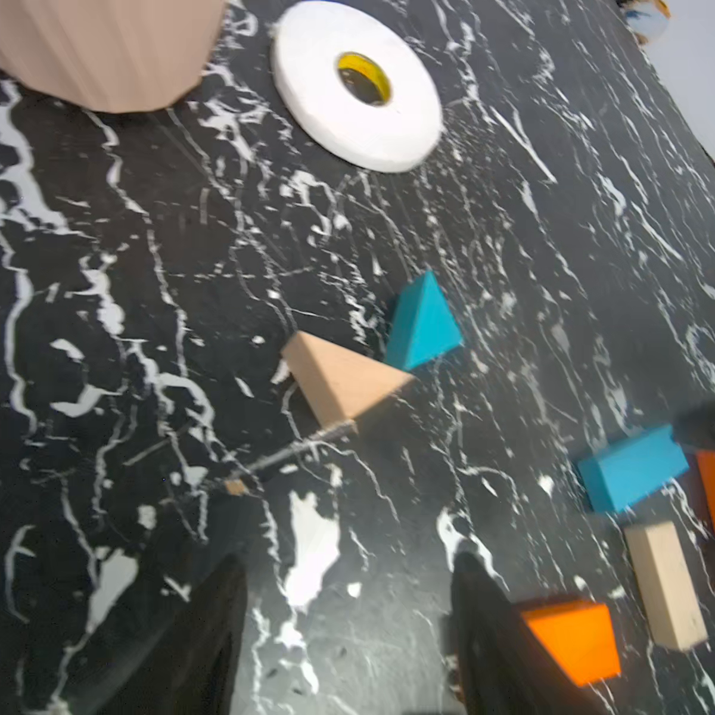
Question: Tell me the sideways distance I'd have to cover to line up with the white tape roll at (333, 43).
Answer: left 1.1 cm

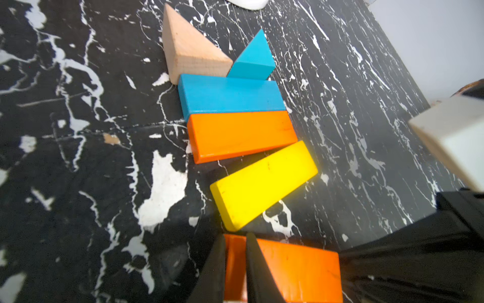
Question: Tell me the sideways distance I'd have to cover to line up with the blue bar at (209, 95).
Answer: left 2.0 cm

